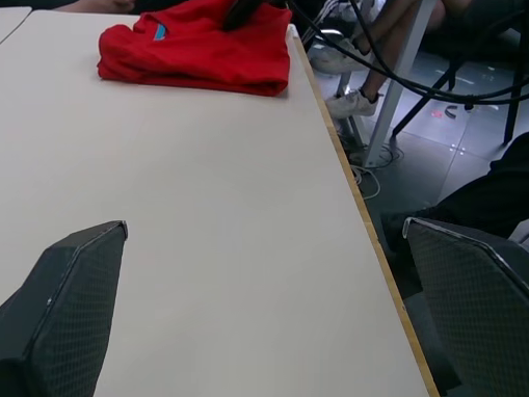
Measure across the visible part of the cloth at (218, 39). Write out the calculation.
Actual size ≈ 20.9 cm
Endpoints: (107, 29), (286, 46)
Apparent size = √((286 − 107)² + (46 − 29)²) = 180 px
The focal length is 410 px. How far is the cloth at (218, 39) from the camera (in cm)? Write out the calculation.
Distance from the camera = focal length × actual size / apparent size = 410 × 20.9 / 180 = 47.6 cm
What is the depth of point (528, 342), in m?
0.06
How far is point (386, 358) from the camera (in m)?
0.21
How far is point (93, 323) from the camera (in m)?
0.08
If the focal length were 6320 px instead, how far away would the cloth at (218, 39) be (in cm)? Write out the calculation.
Distance from the camera = focal length × actual size / apparent size = 6320 × 20.9 / 180 = 733.8 cm
